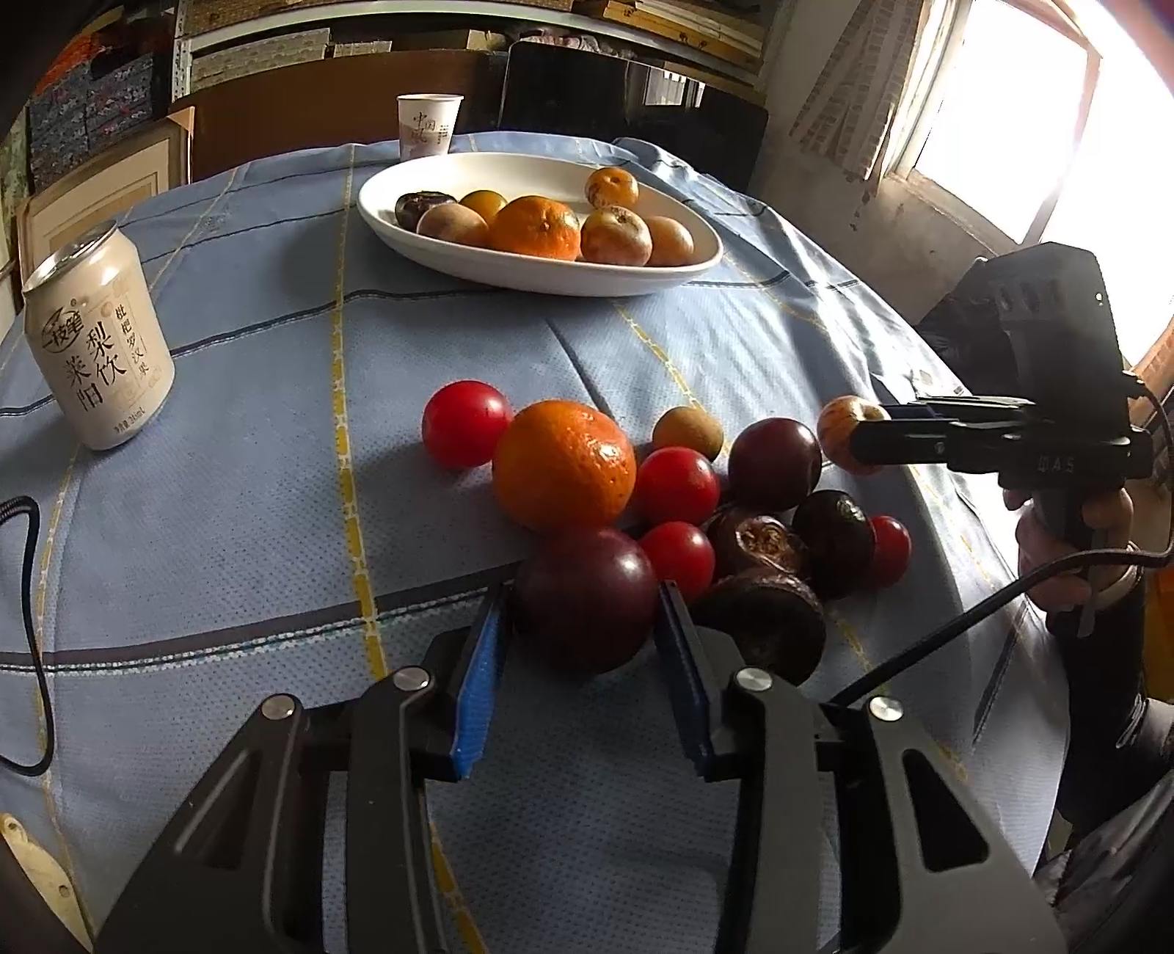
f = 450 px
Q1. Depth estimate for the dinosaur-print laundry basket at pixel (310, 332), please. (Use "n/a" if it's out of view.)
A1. n/a

Q2. Give a pixel on a paper cup, and its distance along the optical axis in m. (Use "n/a" if it's out of view.)
A2. (430, 125), 0.340 m

Q3. What is the distance between the camera and the white oval plate at pixel (544, 283)? (Use "n/a" if it's out of view.)
A3. 0.207 m, roughly.

Q4. Would the dark purple fruit at pixel (588, 610) go between two walls 0.02 m apart? (Y/N)
(Use "n/a" if it's out of view.)
A4. N.

